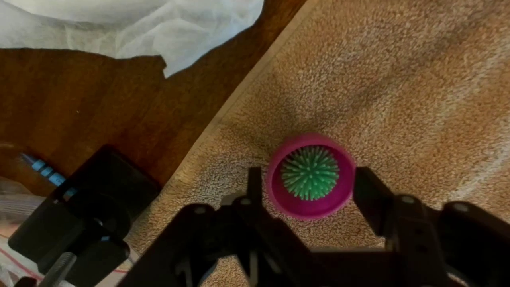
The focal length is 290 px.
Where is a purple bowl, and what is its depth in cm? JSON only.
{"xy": [310, 209], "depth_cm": 19.6}
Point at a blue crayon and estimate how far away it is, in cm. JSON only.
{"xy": [48, 171], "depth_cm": 21.7}
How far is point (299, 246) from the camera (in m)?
0.089
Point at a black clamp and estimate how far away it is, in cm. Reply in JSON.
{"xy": [107, 211], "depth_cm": 18.3}
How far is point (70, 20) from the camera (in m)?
0.158
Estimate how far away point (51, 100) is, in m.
0.201
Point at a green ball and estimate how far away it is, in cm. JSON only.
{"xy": [310, 173], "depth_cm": 18.4}
